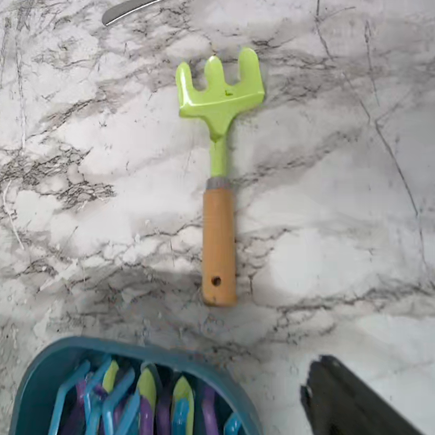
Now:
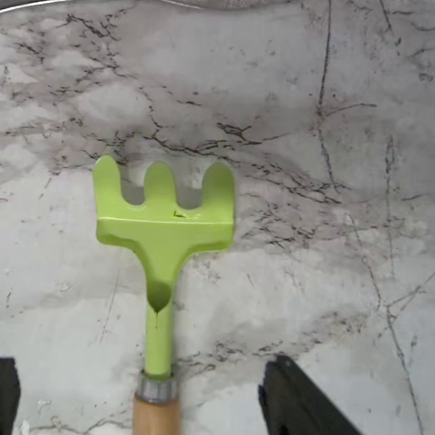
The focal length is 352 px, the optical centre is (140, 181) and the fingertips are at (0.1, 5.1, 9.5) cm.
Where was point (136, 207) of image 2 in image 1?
[201, 91]
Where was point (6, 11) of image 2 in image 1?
[125, 15]
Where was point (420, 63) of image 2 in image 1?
out of view
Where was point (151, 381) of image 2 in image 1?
[213, 179]
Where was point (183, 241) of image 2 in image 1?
[232, 109]
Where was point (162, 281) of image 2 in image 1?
[220, 133]
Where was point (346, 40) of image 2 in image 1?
out of view
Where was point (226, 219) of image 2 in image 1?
[259, 90]
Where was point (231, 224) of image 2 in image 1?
[263, 93]
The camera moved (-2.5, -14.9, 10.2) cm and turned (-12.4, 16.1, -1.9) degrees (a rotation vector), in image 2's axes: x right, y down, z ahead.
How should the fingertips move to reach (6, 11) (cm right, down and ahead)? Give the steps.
Match in image 1: (125, 15)
Lens distortion: small, but non-square pixels can throw off triangulation
Estimated depth ≈ 22.1 cm
Right of the camera ≈ -8.4 cm
Down from the camera ≈ -9.9 cm
From the fingertips = (right, down, depth) - fingertips = (-8.4, -9.9, 22.1) - (0.1, 5.1, 9.5) = (-8.5, -15.0, 12.6) cm
Between the fingers? no
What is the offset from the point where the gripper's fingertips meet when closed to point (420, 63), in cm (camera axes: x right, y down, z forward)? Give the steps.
Match in image 1: out of view, so can't triangulate
Estimated depth ≈ 17.9 cm
Right of the camera ≈ 14.3 cm
Down from the camera ≈ -5.6 cm
From the fingertips = (right, down, depth) - fingertips = (14.3, -5.6, 17.9) - (0.1, 5.1, 9.5) = (14.2, -10.7, 8.4) cm
Between the fingers? no
